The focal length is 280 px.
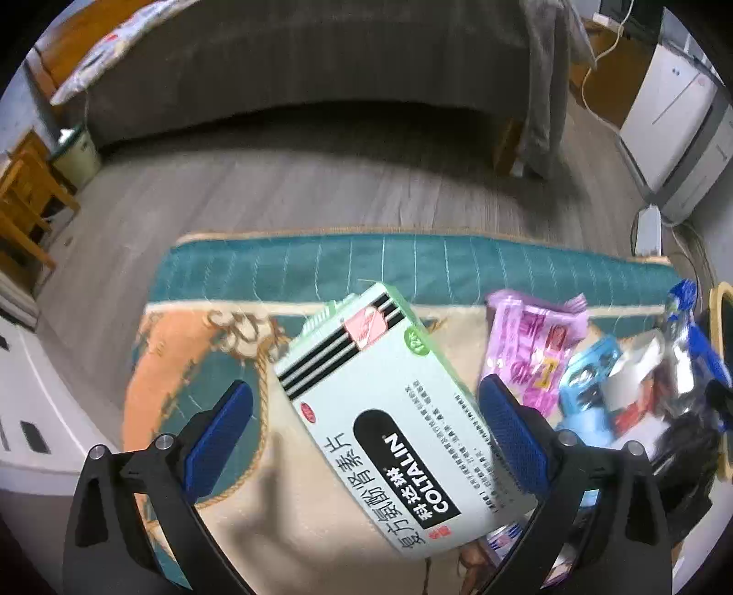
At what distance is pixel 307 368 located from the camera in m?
0.128

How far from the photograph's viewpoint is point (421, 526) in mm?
96

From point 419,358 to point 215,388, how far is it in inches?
4.65

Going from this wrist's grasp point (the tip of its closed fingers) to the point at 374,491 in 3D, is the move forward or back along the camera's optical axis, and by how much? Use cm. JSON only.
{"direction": "back", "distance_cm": 2.4}

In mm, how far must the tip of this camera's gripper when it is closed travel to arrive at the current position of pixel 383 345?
22

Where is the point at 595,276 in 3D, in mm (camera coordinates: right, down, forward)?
(164, -19, 153)

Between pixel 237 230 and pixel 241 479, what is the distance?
46.7 centimetres

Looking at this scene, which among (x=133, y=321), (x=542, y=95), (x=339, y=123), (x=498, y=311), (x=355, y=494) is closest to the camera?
(x=355, y=494)

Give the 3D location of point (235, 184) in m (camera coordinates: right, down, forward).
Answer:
(-0.293, -0.263, 0.542)

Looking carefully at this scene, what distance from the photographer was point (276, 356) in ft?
0.490

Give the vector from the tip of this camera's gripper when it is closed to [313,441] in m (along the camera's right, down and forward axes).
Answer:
(-0.028, 0.039, 0.004)

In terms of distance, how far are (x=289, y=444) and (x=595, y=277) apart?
0.226 metres

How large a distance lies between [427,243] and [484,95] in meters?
0.429

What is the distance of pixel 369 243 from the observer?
170 millimetres

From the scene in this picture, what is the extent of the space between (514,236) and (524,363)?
0.418 meters

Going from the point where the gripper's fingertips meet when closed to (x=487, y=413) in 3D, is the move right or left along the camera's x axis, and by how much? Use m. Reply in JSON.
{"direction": "right", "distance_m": 0.048}

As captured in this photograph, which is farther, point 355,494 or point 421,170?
point 421,170

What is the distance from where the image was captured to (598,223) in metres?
0.479

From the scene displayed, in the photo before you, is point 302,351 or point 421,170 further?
point 421,170

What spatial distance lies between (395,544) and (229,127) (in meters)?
0.946

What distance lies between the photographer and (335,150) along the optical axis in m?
0.567

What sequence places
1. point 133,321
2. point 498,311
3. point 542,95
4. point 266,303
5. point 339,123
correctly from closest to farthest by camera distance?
point 498,311 → point 266,303 → point 542,95 → point 133,321 → point 339,123

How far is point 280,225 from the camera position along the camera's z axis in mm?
485

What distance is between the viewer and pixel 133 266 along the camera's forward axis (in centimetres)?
47.5

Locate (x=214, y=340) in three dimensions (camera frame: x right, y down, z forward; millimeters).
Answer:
(-91, 23, 151)

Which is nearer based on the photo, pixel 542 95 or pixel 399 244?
pixel 399 244

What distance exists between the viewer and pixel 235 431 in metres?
0.087
